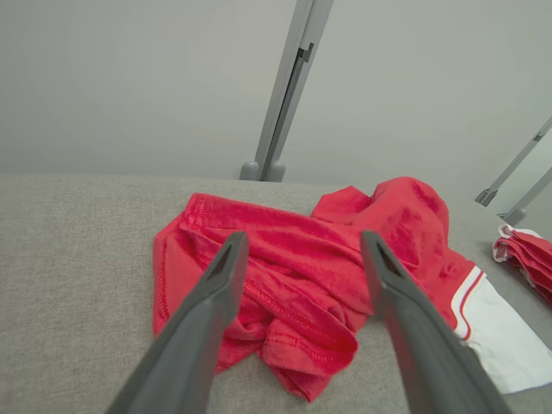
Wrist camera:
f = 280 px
(1) How far back is the spot at (9, 167) relative to the spot at (356, 323), as seen by the camera (inches)? Digits only.
Solution: 12.1
(2) Would you say the spot at (414, 176) is behind the spot at (41, 270), depth-wise, from the camera's view? Reply YES or NO.
Solution: YES.
(3) Is the spot at (246, 173) in excess of 59 inches from the lens? Reply YES or NO.
Solution: NO.
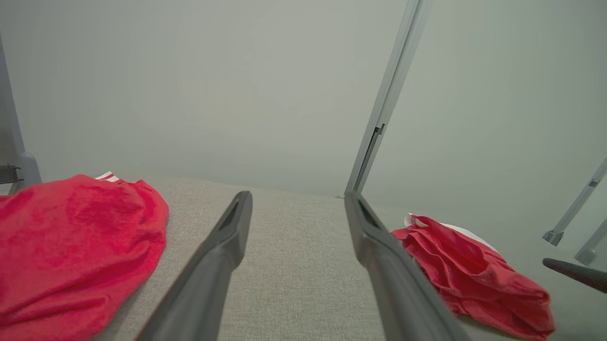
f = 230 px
(4) How far back is the spot at (534, 96) relative to the spot at (154, 284), as seen by the camera (inches)? Digits only.
Solution: 19.7
(5) Would you say the spot at (527, 193) is behind the spot at (228, 127), depth-wise, from the camera's view? Reply YES or NO.
Solution: YES.
(6) Is the spot at (429, 153) in excess of 60 inches from the lens? Reply YES or NO.
Solution: NO.
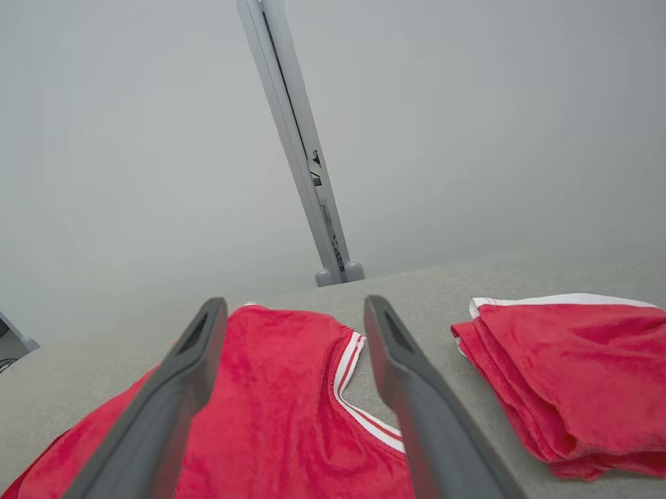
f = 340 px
(7) How far back is the spot at (53, 101) relative to the spot at (522, 289), as seen by the camera (inches)? Digits only.
Solution: 8.9
(8) Would you say the spot at (195, 359) is behind the spot at (662, 221), depth-wise, from the camera's view? Reply YES or NO.
Solution: NO.
(9) Is the spot at (252, 46) in excess of 40 inches from the lens? Reply YES or NO.
Solution: NO.
